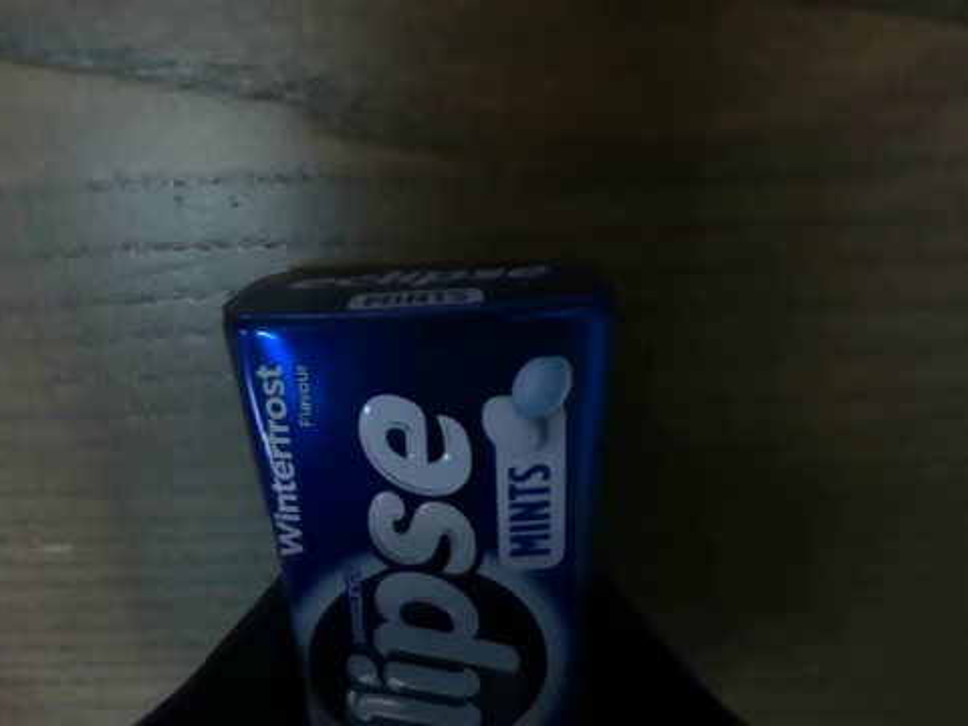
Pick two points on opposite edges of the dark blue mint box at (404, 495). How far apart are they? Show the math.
True size ≈ 3.5 cm
Edges: (265, 495), (593, 495)
Size in pixels = 593 - 265 = 328 px
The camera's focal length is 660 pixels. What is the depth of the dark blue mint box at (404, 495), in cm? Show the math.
Distance from the camera = focal length * true size / size in pixels = 660 * 3.5 / 328 = 7.0 cm
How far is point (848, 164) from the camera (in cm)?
8.3
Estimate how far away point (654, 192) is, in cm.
8.4
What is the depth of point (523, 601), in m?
0.072
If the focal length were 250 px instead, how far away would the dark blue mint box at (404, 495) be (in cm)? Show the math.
Distance from the camera = focal length * true size / size in pixels = 250 * 3.5 / 328 = 2.7 cm
